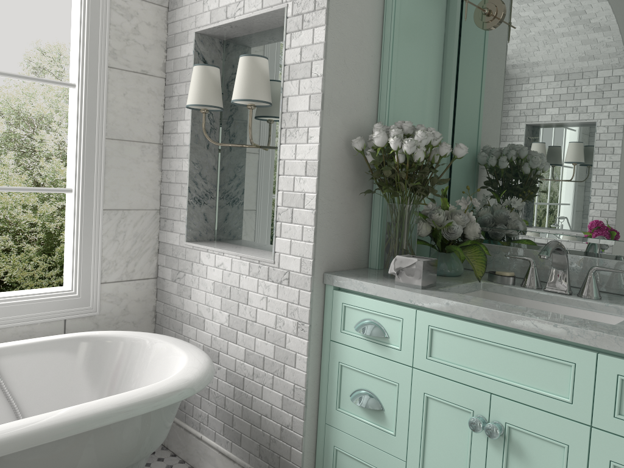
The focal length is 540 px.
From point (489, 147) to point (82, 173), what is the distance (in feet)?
6.50

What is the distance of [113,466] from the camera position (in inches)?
72.9

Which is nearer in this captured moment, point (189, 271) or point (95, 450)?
point (95, 450)

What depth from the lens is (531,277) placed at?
2155 mm

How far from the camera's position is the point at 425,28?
2.53 m

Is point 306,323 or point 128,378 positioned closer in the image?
point 306,323

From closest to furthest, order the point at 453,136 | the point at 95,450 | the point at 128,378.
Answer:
the point at 95,450 → the point at 128,378 → the point at 453,136

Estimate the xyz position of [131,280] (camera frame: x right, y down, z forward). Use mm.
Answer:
(-980, 374, 2937)

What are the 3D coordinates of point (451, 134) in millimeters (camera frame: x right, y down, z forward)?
(679, -374, 2622)

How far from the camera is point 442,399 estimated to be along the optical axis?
1.86 metres

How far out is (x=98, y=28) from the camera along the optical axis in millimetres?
2703

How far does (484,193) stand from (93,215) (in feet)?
6.36

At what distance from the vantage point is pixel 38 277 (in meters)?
7.46

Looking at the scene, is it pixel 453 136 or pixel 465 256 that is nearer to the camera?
pixel 465 256

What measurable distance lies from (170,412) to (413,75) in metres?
1.77

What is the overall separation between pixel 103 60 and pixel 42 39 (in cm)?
543

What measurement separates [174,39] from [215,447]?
83.5 inches

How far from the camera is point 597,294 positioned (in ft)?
6.55

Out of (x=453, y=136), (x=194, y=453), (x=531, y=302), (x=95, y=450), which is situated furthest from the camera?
(x=194, y=453)

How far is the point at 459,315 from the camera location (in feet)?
6.10

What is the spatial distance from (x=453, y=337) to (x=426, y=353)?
13 centimetres

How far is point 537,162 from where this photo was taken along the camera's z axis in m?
2.35

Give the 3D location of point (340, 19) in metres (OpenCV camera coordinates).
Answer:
(0.12, -0.78, 2.20)
